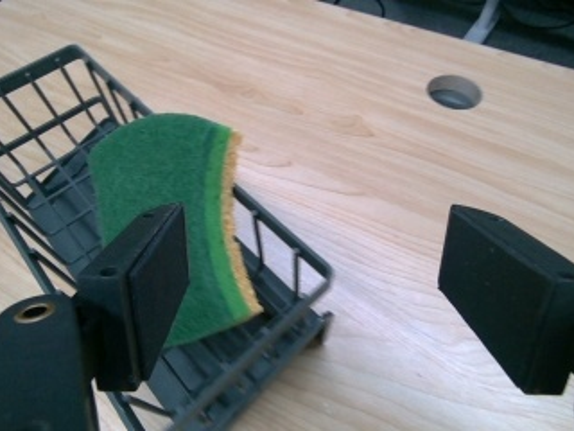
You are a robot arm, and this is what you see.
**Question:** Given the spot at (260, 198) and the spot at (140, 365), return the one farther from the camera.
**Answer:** the spot at (260, 198)

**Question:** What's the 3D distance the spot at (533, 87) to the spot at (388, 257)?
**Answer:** 0.24 meters

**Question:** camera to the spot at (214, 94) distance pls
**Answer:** 0.37 meters

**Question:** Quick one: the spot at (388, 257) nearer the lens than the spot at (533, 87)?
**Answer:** yep

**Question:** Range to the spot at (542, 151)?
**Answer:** 0.32 meters

